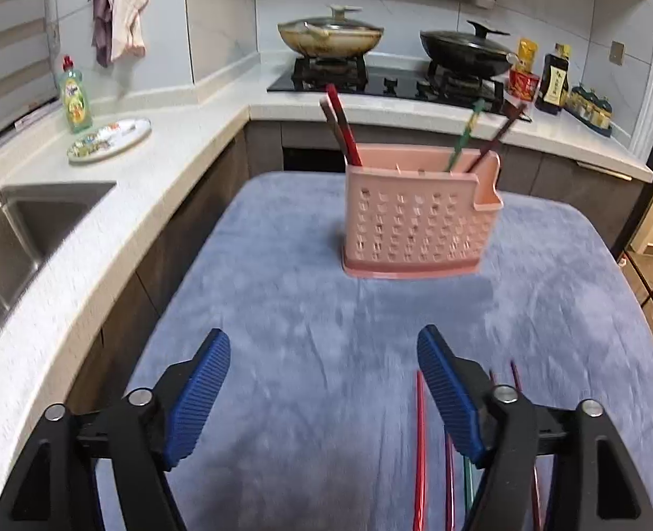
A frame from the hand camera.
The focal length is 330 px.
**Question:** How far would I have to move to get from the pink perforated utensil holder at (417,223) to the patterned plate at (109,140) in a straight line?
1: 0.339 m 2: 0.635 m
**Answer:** 2

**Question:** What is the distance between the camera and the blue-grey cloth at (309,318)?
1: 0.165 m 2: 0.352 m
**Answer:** 2

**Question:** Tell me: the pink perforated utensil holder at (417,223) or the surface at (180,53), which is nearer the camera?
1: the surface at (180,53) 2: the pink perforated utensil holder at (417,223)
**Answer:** 2

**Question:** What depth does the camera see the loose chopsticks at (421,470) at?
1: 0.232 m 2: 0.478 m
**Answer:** 1

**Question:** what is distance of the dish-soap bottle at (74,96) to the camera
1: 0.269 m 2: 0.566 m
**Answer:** 2

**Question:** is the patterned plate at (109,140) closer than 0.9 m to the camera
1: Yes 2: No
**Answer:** 1

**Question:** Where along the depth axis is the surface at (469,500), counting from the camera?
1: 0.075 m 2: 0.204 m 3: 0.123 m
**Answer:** 2

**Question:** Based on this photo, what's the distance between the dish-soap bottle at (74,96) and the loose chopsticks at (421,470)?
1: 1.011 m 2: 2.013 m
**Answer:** 1

